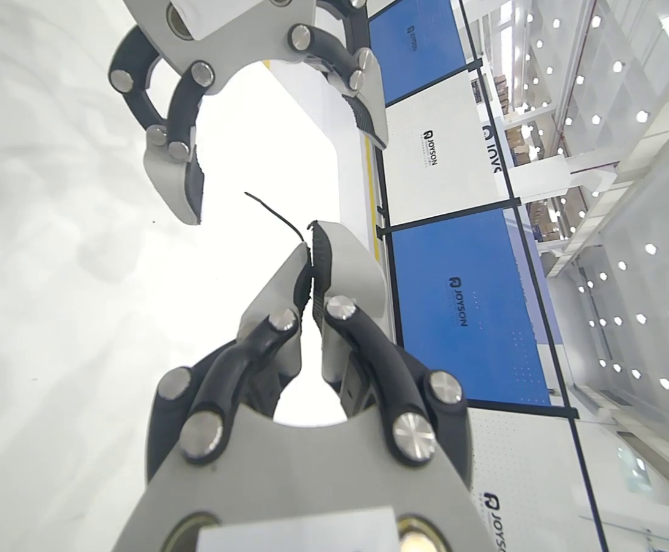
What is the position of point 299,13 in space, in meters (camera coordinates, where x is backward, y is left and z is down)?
(-0.100, 0.014, -0.106)

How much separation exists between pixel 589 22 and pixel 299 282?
6.486 m

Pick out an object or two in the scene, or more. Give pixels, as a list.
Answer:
- thin black plastic zip tie (280, 217)

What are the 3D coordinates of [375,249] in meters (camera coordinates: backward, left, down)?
(-2.397, -0.358, -0.247)

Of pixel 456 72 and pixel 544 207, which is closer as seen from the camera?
pixel 456 72

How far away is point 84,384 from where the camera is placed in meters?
0.197

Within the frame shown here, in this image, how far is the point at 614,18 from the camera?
3537 millimetres

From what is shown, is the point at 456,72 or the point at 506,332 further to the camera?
the point at 456,72

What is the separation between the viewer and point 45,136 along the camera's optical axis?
0.593 ft

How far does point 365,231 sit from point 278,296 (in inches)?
88.14

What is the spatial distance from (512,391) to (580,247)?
5.325 m

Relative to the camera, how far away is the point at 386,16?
275.7cm

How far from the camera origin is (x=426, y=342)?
2277 millimetres

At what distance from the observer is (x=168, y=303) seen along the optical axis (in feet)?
0.841

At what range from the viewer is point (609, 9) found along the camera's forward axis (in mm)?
3547

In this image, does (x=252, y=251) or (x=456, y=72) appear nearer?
(x=252, y=251)

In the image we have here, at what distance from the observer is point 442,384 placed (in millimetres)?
73

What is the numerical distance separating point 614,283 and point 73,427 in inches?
311.84
